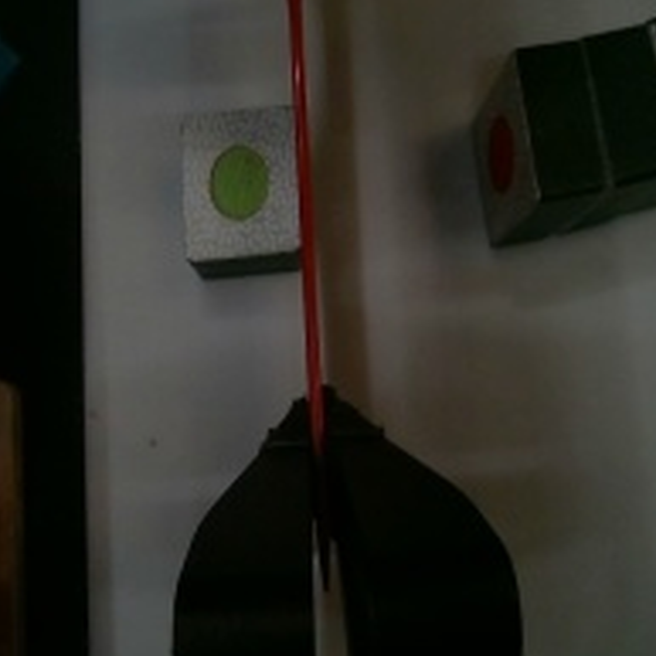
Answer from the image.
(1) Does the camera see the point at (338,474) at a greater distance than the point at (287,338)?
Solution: No
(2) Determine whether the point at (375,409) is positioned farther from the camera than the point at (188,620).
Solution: Yes
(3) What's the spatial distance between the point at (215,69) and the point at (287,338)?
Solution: Roughly 79 millimeters
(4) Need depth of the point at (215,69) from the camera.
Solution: Roughly 192 millimeters
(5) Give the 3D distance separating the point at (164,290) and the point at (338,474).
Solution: Roughly 104 millimeters
